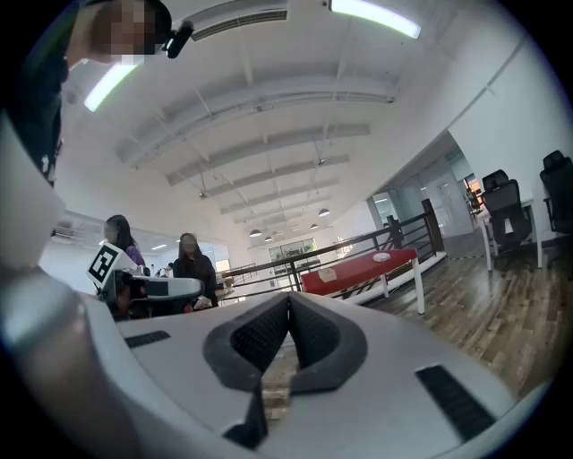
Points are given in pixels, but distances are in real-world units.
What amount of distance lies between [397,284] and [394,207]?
14.346 ft

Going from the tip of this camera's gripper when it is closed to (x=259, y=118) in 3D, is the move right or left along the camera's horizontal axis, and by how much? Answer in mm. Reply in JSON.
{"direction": "left", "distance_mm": 581}

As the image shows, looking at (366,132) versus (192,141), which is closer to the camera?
(192,141)

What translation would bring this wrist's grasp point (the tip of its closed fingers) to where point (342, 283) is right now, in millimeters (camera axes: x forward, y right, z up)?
(971, 486, -462)

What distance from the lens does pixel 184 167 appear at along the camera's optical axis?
114.22 inches

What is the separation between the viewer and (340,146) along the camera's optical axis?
3867mm

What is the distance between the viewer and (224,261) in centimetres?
611.9

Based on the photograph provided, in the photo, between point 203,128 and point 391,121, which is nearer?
point 203,128

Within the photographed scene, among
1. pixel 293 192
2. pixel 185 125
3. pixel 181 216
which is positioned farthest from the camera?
pixel 293 192

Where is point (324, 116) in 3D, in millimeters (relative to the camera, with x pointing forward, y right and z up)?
(2627, 871, 2547)

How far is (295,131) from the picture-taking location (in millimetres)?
2943

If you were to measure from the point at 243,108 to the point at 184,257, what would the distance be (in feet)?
7.947

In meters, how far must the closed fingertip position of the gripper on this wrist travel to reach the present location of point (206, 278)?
1.692

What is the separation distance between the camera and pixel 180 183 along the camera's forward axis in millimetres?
3212

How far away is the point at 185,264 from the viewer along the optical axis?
1.239 metres

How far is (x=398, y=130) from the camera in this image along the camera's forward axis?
2.139m

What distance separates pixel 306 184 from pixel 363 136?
3.059m

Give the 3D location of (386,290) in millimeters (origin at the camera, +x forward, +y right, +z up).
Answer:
(1698, 1531, -1011)

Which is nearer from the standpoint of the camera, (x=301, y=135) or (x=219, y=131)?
(x=219, y=131)

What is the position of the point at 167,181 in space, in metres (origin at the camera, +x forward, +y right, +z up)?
(2.990, -3.405, 1.233)

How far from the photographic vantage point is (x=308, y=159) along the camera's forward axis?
4286 mm

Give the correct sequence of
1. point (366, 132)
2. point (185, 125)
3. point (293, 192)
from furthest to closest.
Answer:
point (293, 192), point (366, 132), point (185, 125)

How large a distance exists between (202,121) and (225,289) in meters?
2.798

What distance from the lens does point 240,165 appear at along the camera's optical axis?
3.741 metres

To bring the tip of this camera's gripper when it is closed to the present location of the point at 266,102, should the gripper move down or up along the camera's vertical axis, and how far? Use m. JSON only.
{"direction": "up", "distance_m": 2.127}

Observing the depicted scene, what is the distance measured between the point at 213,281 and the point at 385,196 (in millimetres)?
6725

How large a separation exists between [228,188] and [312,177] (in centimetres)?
333.3
